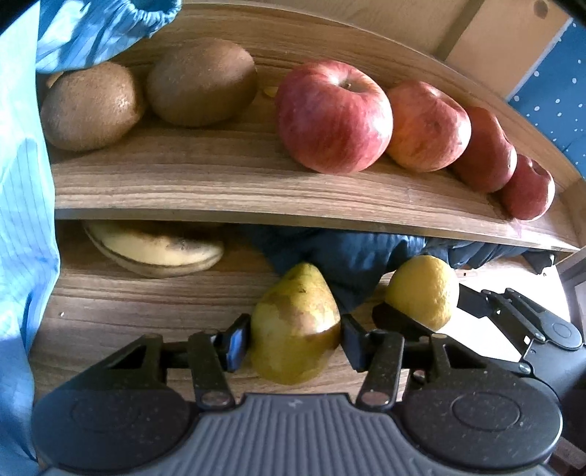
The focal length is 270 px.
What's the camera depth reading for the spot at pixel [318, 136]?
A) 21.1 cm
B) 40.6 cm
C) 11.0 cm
C) 11.0 cm

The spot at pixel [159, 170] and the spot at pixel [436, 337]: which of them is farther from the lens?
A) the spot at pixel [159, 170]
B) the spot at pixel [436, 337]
A) the spot at pixel [159, 170]

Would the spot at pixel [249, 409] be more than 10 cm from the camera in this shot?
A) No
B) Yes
A) No

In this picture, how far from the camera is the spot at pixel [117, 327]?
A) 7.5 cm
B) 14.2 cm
B) 14.2 cm

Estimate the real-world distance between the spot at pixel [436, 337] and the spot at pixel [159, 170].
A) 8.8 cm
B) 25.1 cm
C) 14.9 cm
C) 14.9 cm

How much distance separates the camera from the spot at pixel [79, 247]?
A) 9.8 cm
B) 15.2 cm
B) 15.2 cm

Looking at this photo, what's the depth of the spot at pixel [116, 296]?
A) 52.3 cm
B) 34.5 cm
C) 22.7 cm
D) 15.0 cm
D) 15.0 cm

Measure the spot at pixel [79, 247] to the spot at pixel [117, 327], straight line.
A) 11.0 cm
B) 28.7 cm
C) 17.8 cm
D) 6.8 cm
D) 6.8 cm

